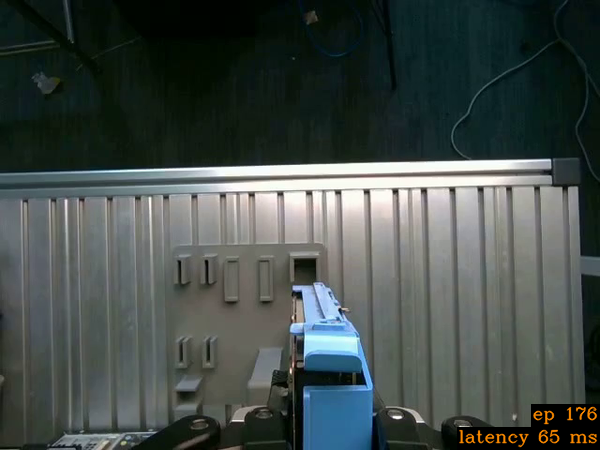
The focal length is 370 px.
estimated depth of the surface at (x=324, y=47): 1.34 m
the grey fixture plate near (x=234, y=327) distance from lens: 0.50 m
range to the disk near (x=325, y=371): 0.11 m
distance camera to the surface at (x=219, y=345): 0.50 m
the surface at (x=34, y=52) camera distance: 1.33 m
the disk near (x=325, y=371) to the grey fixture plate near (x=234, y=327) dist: 0.41 m
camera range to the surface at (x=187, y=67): 1.33 m
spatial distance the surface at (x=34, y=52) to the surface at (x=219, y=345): 1.44 m
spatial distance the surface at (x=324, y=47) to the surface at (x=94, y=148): 0.91 m
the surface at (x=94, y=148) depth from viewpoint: 1.32 m
